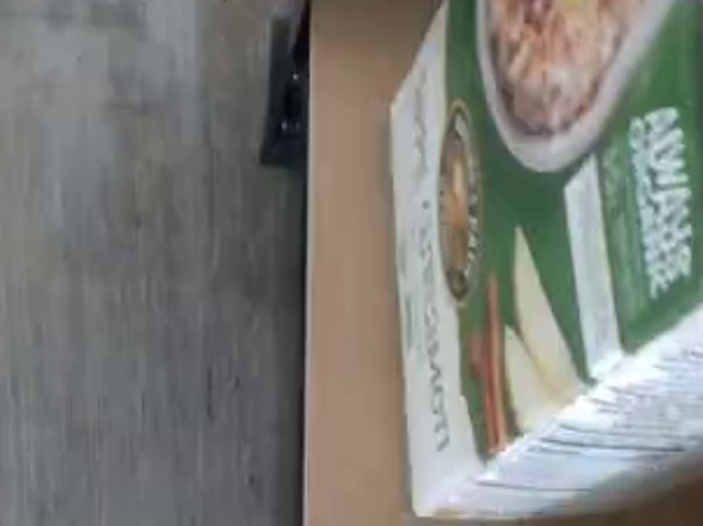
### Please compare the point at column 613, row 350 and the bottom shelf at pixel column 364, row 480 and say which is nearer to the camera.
The point at column 613, row 350.

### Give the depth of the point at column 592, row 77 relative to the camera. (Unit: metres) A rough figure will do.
About 0.25 m.

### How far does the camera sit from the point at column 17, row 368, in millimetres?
About 473 mm.

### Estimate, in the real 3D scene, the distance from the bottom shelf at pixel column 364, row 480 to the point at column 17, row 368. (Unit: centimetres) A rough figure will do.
About 14 cm.

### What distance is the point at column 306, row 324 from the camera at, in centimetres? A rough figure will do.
About 41 cm.

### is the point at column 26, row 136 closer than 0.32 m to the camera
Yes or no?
No.

